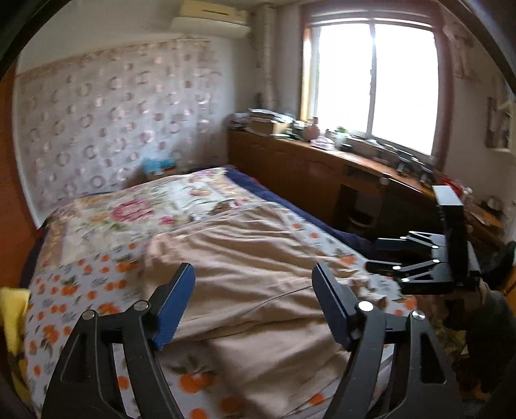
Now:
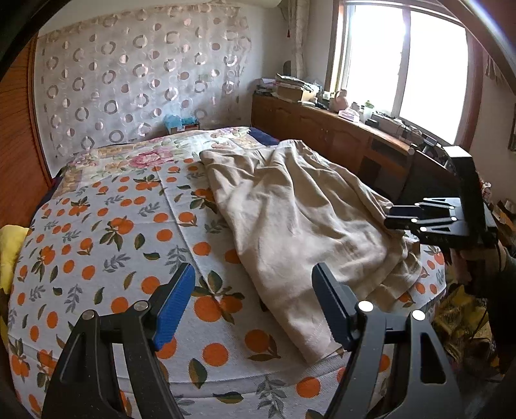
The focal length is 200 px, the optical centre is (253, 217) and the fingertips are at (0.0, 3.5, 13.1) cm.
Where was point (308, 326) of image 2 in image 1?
[264, 397]
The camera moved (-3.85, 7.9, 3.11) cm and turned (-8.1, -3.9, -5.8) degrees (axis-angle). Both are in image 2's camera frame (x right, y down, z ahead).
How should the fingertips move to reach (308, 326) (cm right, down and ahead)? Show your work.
Match in image 1: (264, 397)
Lens distortion: too large to triangulate
Estimated depth ≈ 13.9 cm
Right of the camera ≈ 4.5 cm
Down from the camera ≈ 8.9 cm
From the fingertips = (right, down, depth) - fingertips = (4.5, 8.9, 13.9) - (0.0, 3.5, 13.1) = (4.5, 5.4, 0.8) cm
Between the fingers? no
